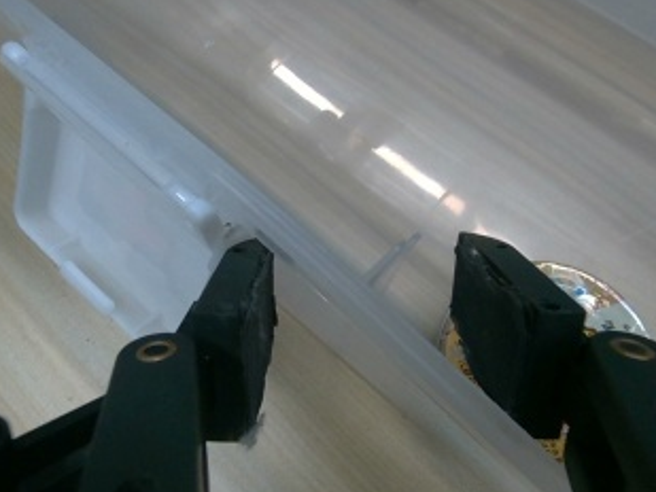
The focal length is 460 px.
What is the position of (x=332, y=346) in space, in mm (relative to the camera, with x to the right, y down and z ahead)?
(2, 38, 175)

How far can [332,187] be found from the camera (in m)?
0.20

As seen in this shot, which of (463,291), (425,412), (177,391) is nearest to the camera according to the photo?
(177,391)

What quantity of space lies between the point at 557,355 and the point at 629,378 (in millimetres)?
11

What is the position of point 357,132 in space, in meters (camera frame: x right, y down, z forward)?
(0.013, -0.051, 0.205)

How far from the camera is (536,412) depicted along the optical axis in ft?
0.25

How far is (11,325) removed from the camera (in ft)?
0.58

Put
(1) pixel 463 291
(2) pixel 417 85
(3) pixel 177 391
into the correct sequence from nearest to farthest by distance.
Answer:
(3) pixel 177 391 < (1) pixel 463 291 < (2) pixel 417 85

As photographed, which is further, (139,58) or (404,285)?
(139,58)

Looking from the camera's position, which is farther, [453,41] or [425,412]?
[453,41]

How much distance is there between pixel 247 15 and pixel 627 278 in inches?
8.22

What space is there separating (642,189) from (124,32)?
0.25 m

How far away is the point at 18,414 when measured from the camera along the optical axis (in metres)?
0.17

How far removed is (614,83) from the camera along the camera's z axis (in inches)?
8.52

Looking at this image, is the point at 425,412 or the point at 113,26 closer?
the point at 425,412

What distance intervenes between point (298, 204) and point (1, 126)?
14.0 centimetres

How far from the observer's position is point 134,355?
67 millimetres

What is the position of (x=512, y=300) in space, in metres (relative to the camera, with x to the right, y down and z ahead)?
(0.031, 0.009, 0.077)

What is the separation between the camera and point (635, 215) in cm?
19.4

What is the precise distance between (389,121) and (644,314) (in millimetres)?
130

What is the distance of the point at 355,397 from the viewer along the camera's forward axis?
6.65 inches

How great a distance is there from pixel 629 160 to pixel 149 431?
0.730 ft

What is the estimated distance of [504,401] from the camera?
80 mm
